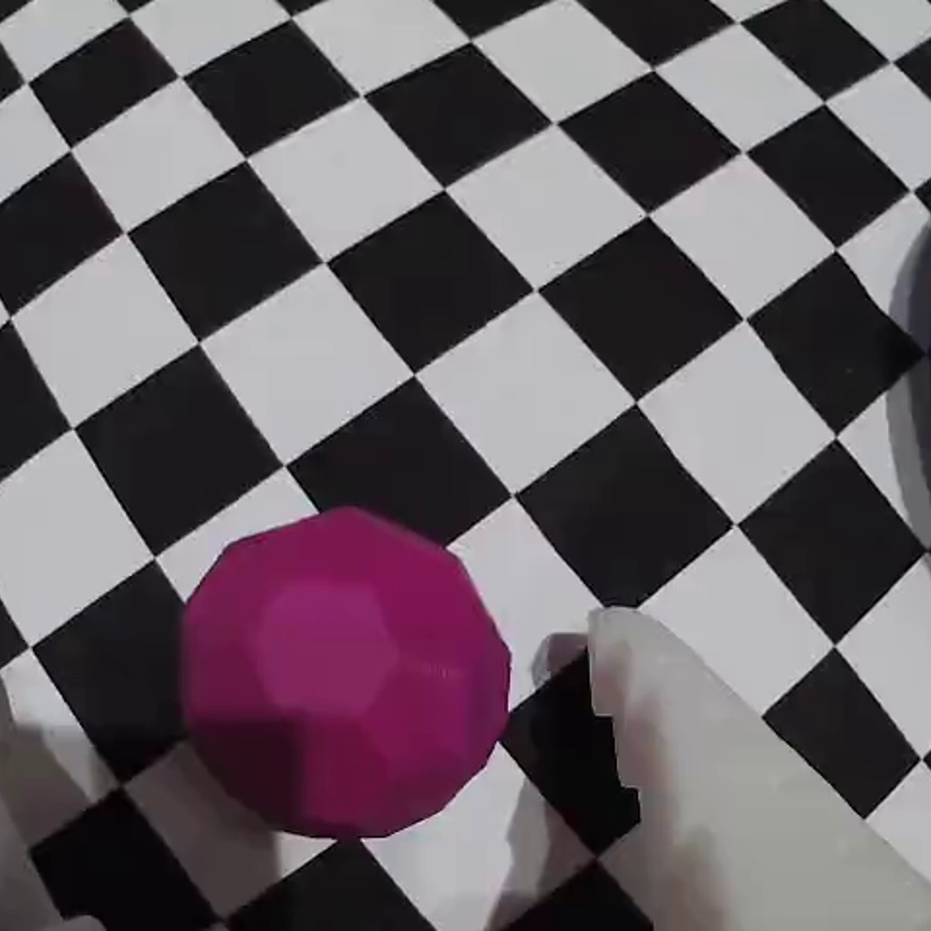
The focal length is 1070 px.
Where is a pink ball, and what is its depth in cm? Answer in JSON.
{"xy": [350, 668], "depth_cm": 9.2}
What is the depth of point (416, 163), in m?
0.146
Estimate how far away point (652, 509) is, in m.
0.132
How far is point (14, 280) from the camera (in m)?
0.135
